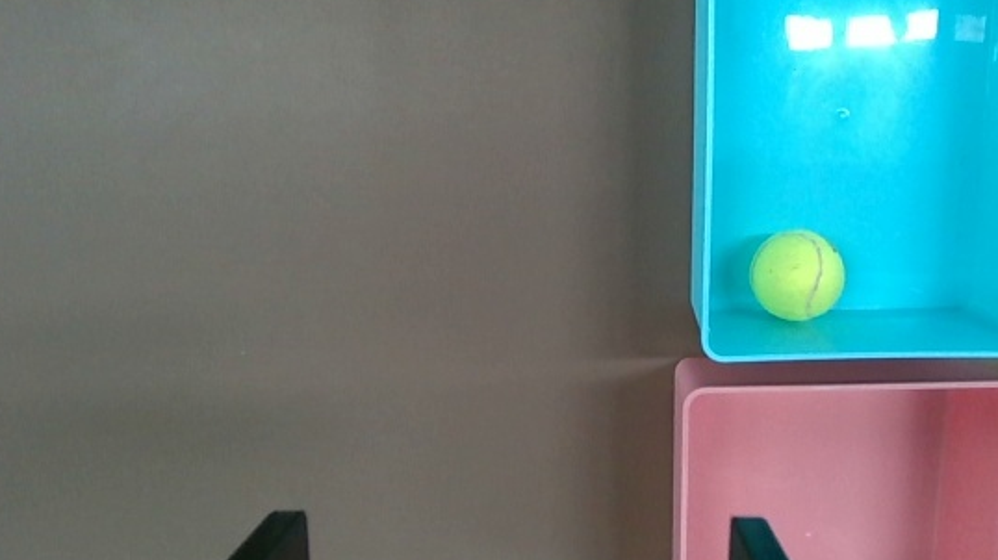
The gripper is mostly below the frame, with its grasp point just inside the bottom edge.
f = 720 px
Which way is the tennis ball seen at (796, 273), left or right of the gripper jaws? Answer in JSON. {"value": "right"}
vertical gripper-frame offset to the tennis ball seen at (796, 273)? [cm] Answer in JSON. Use signs: + is down. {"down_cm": -1.9}
I'd like the distance from the camera to the tennis ball seen at (796, 273). [cm] Answer in JSON. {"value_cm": 50.1}
